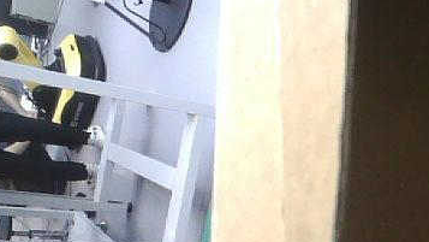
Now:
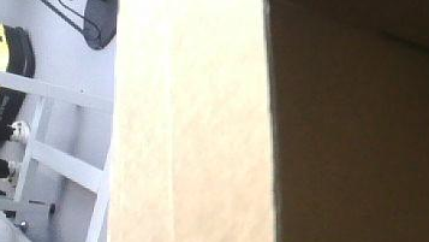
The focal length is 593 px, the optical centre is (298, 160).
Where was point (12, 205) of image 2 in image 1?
[92, 205]
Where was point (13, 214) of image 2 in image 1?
[94, 214]
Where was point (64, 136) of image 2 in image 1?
[137, 137]
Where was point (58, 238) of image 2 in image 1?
[136, 236]
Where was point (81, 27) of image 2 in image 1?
[147, 30]
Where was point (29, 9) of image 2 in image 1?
[97, 17]
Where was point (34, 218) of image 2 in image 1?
[112, 217]
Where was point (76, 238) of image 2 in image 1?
[154, 235]
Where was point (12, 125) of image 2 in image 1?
[88, 130]
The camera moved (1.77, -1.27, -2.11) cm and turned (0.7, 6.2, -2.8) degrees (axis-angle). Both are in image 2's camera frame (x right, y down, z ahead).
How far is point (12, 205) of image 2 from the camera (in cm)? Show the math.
Match in image 1: (92, 205)
Lens distortion: small
With the camera's turn undone = (92, 205) rotated by (-0.7, -6.2, 2.8) degrees = (14, 202)
Parallax in y = 202 − 205 = -3 px, too small to triangulate
Depth ≈ 289.8 cm
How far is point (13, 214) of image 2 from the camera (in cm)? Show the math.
Match in image 1: (94, 214)
Lens distortion: small
With the camera's turn undone = (94, 214) rotated by (-0.7, -6.2, 2.8) degrees = (16, 212)
Parallax in x = 16 − 13 = 3 px, too small to triangulate
Depth ≈ 308.7 cm
